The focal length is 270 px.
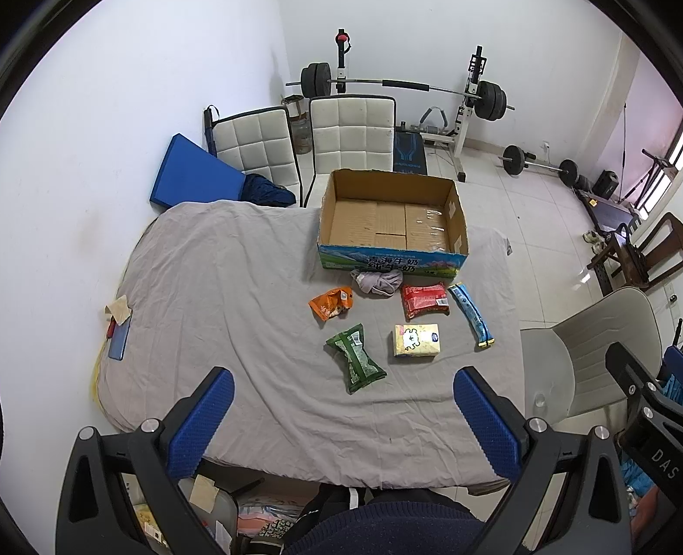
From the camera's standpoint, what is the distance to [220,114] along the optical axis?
1.00 m

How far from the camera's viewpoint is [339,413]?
0.42 meters

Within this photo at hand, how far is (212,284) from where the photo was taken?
569 mm

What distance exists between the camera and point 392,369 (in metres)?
0.46

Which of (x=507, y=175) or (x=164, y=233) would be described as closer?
(x=164, y=233)

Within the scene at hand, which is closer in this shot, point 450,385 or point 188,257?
point 450,385

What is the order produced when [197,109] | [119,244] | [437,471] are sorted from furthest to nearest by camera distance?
[197,109] → [119,244] → [437,471]

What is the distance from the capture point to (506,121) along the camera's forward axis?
1.68m

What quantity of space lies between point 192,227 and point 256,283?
28.3 cm

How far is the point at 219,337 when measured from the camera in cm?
50.4

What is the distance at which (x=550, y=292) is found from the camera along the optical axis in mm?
1264

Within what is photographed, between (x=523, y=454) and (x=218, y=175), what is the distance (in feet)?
3.72

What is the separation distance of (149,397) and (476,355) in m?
0.71

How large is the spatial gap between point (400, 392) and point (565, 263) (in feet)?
5.78

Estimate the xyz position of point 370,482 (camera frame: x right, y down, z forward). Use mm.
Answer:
(49, 351, 354)

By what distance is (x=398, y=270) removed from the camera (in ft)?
1.77

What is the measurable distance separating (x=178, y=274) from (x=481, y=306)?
0.73m

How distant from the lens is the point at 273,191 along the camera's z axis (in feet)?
3.47

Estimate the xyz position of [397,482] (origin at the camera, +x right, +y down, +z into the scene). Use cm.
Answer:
(9.7, 35.4, 35.1)

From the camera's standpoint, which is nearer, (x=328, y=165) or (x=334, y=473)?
(x=334, y=473)

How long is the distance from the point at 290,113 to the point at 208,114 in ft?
3.22

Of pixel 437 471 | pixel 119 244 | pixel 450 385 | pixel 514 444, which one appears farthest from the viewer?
pixel 119 244

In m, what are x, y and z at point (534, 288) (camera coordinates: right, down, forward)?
(1.154, 0.053, 1.282)
